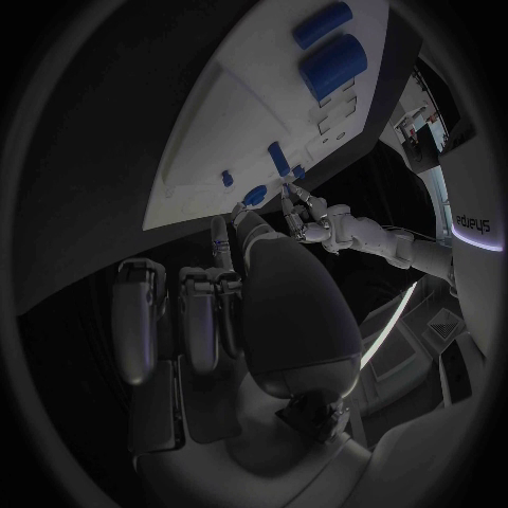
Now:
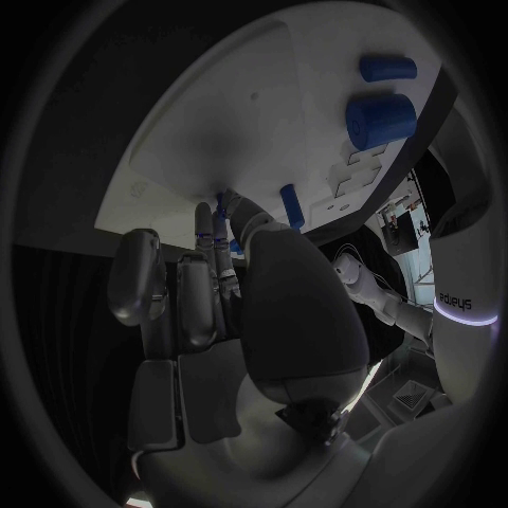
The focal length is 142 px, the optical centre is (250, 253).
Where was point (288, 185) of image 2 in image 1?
[273, 143]
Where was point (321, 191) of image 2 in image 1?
[307, 132]
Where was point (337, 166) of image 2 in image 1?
[312, 110]
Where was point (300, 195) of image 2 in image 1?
[285, 146]
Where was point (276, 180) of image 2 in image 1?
[262, 144]
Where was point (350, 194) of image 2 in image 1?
[337, 126]
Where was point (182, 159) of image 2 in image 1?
[195, 165]
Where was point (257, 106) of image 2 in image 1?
[228, 116]
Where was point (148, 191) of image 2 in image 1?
[176, 189]
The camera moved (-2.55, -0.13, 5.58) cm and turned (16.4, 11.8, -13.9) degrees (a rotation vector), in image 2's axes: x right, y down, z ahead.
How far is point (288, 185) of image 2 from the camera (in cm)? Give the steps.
Match in image 1: (273, 143)
Lens distortion: too large to triangulate
Depth by eye ≈ 13.9 cm
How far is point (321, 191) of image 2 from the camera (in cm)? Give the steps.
Match in image 1: (307, 132)
Lens distortion: too large to triangulate
Depth by eye ≈ 19.5 cm
